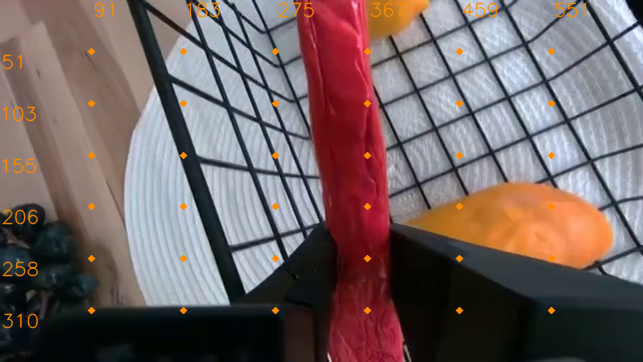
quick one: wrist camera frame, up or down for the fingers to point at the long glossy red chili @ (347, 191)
Up
